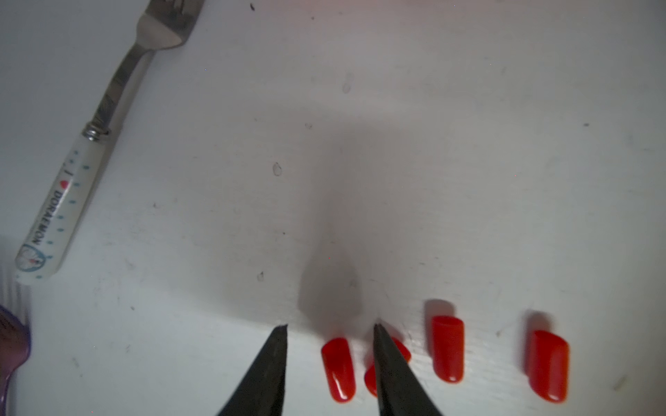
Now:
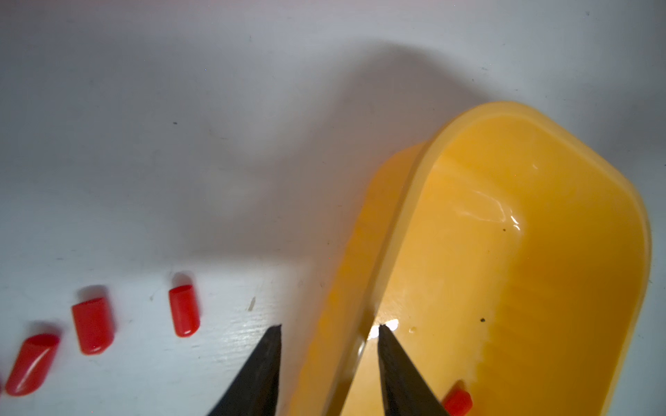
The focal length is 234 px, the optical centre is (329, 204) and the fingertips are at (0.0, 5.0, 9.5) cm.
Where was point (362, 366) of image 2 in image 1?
out of view
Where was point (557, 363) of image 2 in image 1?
out of view
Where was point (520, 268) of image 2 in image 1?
out of view
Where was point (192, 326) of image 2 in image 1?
[561, 392]
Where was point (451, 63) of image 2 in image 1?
out of view
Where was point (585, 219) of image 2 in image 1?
out of view
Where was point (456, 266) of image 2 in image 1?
out of view
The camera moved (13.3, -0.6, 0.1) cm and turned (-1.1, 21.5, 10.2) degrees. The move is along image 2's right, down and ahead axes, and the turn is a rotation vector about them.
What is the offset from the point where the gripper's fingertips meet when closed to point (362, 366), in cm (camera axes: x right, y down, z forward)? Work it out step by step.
In image 1: out of view, so can't triangulate
Depth: about 15.5 cm
Right of the camera: about 2.2 cm
Down from the camera: about 10.1 cm
Offset = (right, down, depth) - fingertips = (2.2, 10.1, 15.5) - (0.0, 5.0, 9.5) = (2.2, 5.1, 6.0) cm
Between the fingers? no
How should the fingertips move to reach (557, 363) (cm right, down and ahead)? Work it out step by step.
In image 1: out of view, so can't triangulate
Depth: about 14.5 cm
Right of the camera: about 14.2 cm
Down from the camera: about 9.3 cm
Offset = (right, down, depth) - fingertips = (14.2, 9.3, 14.5) - (0.0, 5.0, 9.5) = (14.2, 4.3, 5.0) cm
Between the fingers? no
